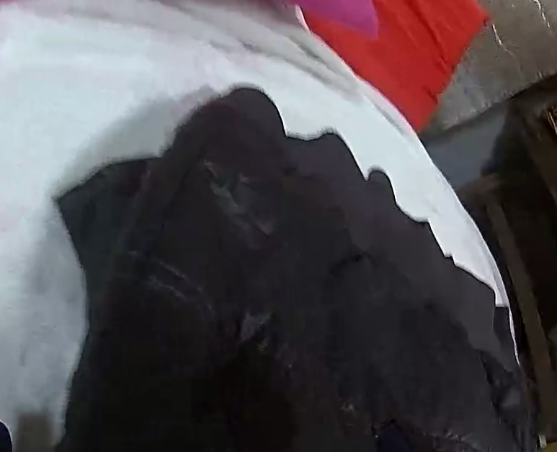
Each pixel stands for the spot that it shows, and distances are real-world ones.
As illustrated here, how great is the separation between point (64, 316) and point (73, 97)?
0.353ft

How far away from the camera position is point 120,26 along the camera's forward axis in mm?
242

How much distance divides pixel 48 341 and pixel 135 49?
0.184 meters

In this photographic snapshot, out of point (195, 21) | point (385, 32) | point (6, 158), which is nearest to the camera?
point (6, 158)

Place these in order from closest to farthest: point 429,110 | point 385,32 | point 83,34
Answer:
point 83,34 → point 385,32 → point 429,110

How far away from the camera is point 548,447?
2.373 feet

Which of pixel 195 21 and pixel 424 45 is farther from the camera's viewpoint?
pixel 424 45

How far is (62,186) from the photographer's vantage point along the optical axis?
0.528 ft

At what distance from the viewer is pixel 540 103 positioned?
35.55 inches

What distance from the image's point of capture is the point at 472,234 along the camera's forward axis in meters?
0.759

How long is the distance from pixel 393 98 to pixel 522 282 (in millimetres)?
610

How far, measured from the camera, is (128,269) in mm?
117

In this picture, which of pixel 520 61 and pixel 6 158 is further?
pixel 520 61

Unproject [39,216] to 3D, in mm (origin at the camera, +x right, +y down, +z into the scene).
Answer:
(-88, -6, 148)

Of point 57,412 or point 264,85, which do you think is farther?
point 264,85

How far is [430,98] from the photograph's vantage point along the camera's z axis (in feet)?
2.585

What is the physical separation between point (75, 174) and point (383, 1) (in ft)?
2.237

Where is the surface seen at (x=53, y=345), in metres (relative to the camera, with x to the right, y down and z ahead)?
(-0.074, 0.039, 0.129)

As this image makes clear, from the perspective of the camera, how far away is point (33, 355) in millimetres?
122

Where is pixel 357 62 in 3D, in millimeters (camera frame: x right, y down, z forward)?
(130, -257, 659)

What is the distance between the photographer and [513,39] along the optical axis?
85.2cm

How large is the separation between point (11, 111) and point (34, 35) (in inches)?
2.26

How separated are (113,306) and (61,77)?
134 mm
